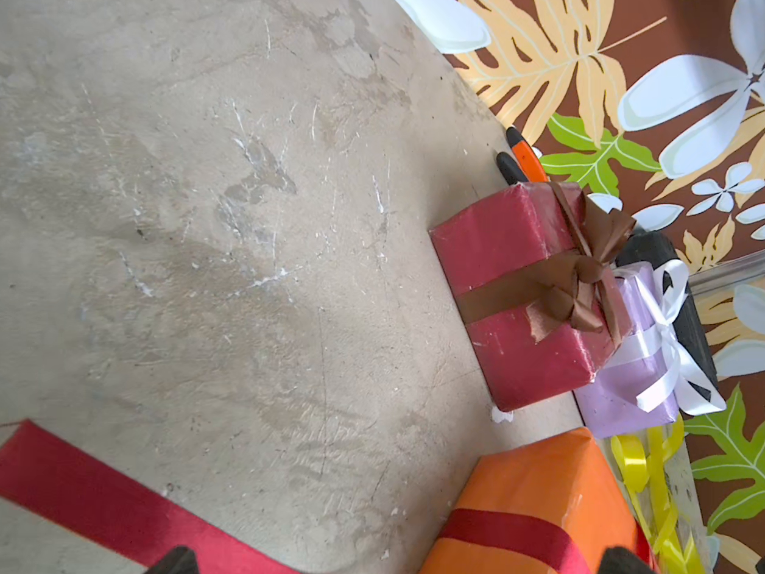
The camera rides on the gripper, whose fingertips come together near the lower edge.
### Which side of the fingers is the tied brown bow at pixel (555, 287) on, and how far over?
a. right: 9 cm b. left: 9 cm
a

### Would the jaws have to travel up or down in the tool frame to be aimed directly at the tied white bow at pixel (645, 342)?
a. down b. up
a

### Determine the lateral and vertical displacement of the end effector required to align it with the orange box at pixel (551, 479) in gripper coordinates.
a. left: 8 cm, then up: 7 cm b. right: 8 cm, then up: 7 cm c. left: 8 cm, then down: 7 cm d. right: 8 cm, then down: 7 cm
d

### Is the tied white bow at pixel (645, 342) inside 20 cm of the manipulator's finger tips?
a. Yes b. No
b

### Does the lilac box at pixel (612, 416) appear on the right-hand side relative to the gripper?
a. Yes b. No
a

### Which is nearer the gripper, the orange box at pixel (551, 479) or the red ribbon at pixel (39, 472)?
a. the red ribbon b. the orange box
a

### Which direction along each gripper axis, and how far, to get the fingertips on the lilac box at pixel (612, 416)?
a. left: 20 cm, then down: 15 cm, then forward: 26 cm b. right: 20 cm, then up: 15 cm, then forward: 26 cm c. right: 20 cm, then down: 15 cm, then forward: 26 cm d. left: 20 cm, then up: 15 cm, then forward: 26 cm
c

